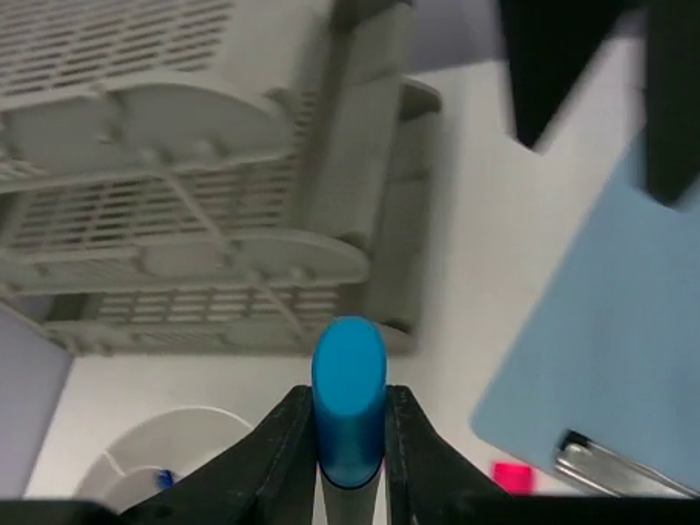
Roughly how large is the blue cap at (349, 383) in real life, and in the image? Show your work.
Actual size ≈ 3.9 cm
Edge pixels: (349, 318), (349, 487)
Size in the image = 487 − 318 = 169 px
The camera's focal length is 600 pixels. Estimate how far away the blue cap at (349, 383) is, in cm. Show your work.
Depth = focal length × actual size / size in the image = 600 × 3.9 / 169 = 13.8 cm
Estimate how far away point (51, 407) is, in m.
0.517
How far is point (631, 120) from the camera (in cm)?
47.5
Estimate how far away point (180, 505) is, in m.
0.077
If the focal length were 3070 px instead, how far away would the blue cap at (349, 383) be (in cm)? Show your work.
Depth = focal length × actual size / size in the image = 3070 × 3.9 / 169 = 70.8 cm
